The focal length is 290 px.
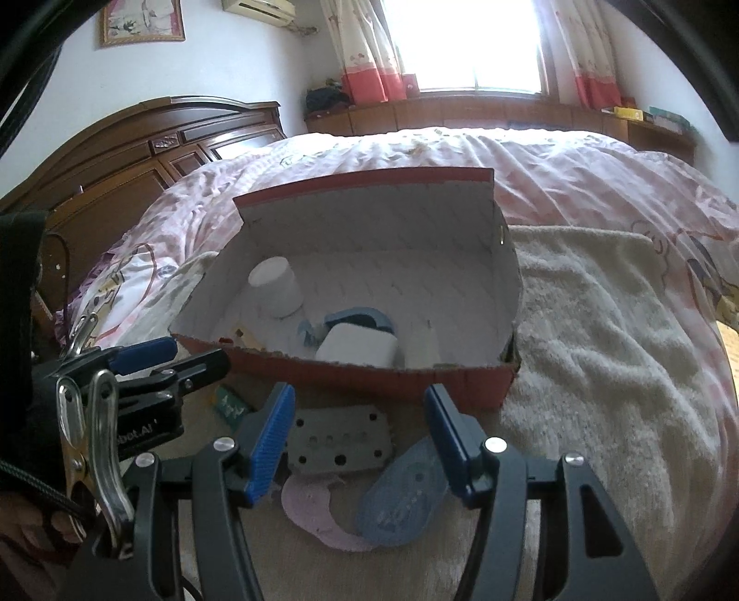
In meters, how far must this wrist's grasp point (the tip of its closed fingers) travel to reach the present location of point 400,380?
0.031

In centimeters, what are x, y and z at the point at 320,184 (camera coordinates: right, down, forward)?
(-3.6, -12.7, 25.0)

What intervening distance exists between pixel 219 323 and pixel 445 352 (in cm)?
22.9

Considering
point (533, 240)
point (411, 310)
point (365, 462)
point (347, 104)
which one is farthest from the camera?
point (347, 104)

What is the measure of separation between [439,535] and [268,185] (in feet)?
2.036

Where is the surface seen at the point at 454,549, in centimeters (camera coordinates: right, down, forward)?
(5.3, 12.9, 11.0)

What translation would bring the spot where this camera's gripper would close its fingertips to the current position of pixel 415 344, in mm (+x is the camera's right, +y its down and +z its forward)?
(36, -18, 47)

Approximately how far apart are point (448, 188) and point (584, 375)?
184 mm

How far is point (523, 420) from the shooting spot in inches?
5.78

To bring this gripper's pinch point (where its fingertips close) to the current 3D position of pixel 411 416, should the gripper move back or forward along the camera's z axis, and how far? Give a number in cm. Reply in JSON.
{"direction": "forward", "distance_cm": 4.3}

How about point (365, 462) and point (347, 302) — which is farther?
point (347, 302)

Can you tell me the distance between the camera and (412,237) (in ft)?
0.888

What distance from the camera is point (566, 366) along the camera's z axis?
15.9 centimetres

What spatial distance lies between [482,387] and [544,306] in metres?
0.114

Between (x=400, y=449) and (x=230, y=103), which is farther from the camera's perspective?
(x=230, y=103)

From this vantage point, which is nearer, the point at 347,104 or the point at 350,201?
the point at 350,201

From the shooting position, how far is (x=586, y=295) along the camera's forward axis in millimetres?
187

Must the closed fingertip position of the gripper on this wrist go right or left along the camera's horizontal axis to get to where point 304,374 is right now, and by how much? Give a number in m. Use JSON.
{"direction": "left", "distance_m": 0.036}

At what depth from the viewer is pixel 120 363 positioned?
141 mm

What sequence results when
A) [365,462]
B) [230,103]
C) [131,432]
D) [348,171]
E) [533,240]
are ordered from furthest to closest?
[230,103], [348,171], [533,240], [365,462], [131,432]

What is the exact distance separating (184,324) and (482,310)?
268 millimetres

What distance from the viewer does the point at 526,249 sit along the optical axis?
24.5 centimetres

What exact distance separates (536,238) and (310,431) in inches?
11.06

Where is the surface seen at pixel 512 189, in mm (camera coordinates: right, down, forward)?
(222, -182, 333)

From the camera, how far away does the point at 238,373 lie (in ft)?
0.745

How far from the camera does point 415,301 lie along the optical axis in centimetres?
23.3

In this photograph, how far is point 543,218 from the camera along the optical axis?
0.910 feet
